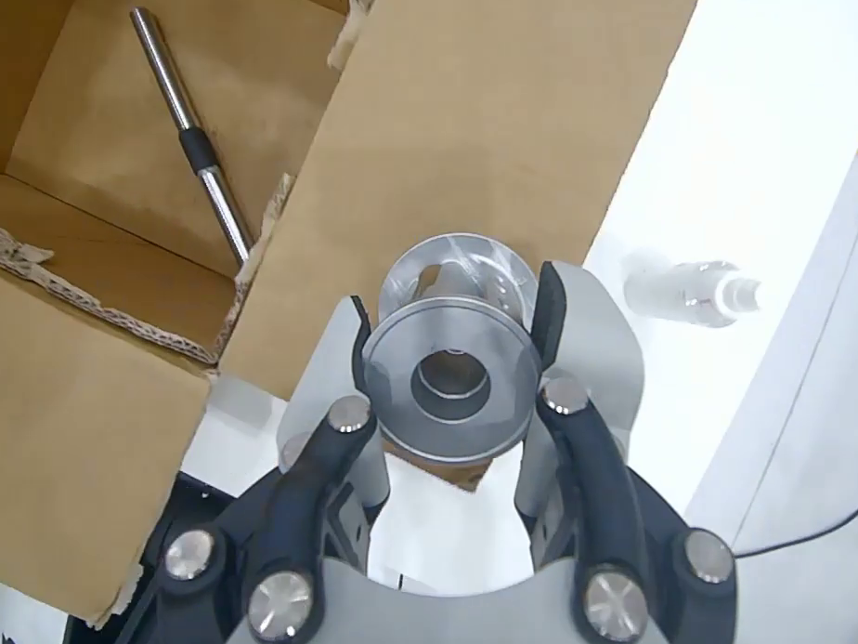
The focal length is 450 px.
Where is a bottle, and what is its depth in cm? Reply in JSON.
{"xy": [711, 295], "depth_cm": 23.3}
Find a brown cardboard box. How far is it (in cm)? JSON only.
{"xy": [493, 94], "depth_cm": 18.1}
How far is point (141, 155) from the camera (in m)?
0.34
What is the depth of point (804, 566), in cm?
89.2
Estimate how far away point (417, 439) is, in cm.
10.9
